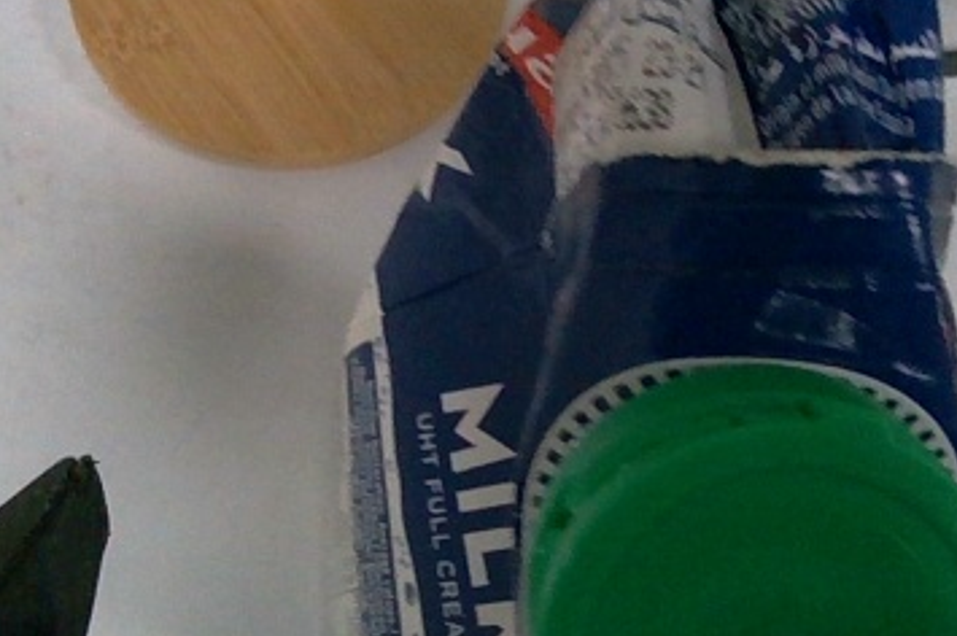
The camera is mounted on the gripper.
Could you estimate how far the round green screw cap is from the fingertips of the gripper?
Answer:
3.9 cm
